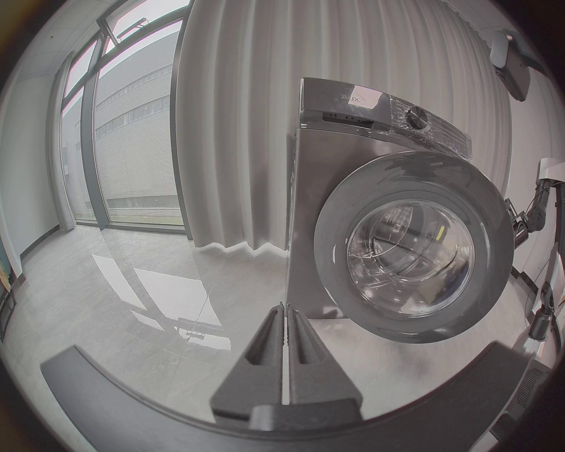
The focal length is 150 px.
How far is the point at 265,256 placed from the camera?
1041 mm

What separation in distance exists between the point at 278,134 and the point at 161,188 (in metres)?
1.064

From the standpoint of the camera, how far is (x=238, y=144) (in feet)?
2.625

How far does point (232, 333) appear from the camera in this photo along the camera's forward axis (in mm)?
545

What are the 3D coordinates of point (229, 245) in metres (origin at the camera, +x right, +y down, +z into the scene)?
(-0.381, 0.140, 1.058)

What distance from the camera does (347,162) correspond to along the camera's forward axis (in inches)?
12.97

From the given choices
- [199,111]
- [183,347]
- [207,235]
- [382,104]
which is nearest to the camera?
[382,104]

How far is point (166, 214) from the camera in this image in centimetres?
121.6

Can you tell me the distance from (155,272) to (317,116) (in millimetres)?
1171

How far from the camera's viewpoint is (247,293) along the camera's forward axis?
749mm

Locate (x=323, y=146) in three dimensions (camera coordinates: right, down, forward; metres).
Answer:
(0.092, -0.180, 0.317)

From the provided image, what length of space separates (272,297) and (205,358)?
417mm

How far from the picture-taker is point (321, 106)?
0.885 ft

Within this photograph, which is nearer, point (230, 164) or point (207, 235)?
point (230, 164)

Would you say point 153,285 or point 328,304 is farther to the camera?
point 153,285

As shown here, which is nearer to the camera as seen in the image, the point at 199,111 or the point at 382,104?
the point at 382,104

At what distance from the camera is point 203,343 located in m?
0.483

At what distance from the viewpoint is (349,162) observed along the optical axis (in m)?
0.330

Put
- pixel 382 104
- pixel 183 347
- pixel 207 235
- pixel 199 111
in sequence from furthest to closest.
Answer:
pixel 207 235 > pixel 199 111 > pixel 183 347 > pixel 382 104

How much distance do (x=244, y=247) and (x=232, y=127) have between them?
81.1cm

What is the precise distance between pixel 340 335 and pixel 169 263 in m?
1.100

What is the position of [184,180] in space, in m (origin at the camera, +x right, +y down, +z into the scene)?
(-0.610, -0.278, 0.830)

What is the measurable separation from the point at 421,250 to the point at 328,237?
387 mm
